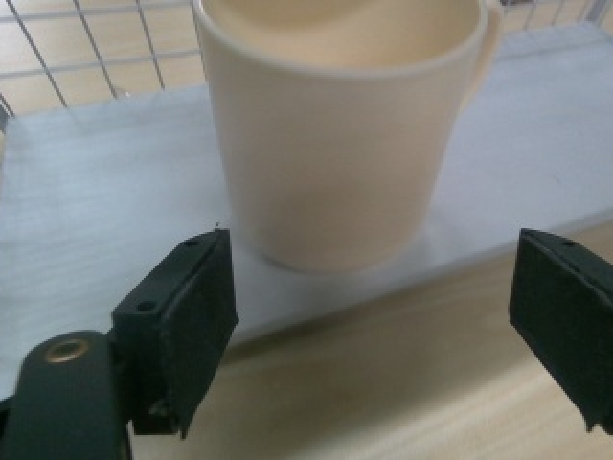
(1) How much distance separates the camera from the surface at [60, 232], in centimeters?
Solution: 17.9 cm
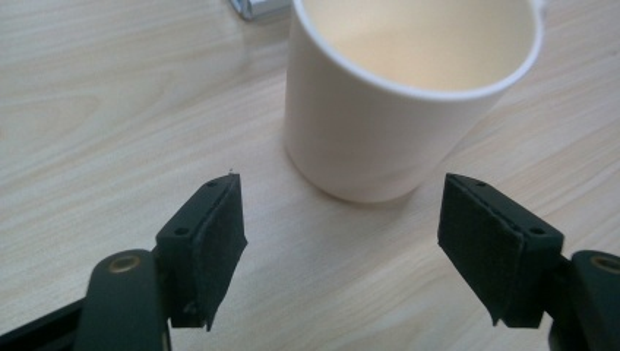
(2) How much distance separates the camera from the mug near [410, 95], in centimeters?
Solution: 9.0 cm
